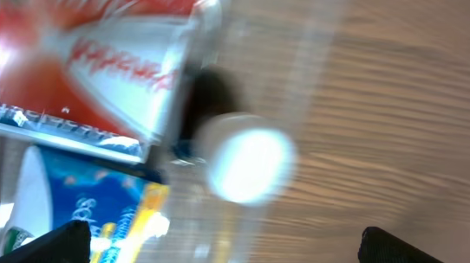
Input: If a grayscale depth render shows close things white and distant things black, which would be whiter, the white cap at pixel (246, 150) or the packet at pixel (69, 189)?
Output: the white cap
Input: To slide the packet at pixel (69, 189) toward the white cap at pixel (246, 150), which way do I push it, left or right, from the camera's view?
Output: right
Input: If the camera's near clipping plane were pushed steadily outward, which of the packet at pixel (69, 189) or the white cap at pixel (246, 150) would get clipped first?
Output: the white cap
Input: Splitting the image with a vertical line between the white cap at pixel (246, 150) and the packet at pixel (69, 189), is the white cap at pixel (246, 150) in the right or left part?
Output: right
